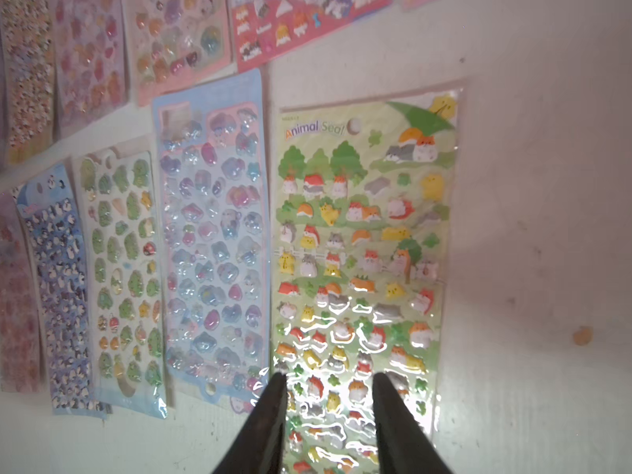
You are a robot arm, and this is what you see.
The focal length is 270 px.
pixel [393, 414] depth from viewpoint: 72 millimeters
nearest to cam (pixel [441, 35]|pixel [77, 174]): Pixel [441, 35]
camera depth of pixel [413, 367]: 131 millimeters
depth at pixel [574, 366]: 104 millimeters
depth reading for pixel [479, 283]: 118 millimeters
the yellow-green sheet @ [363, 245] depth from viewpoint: 141 millimeters
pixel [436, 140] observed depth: 124 millimeters
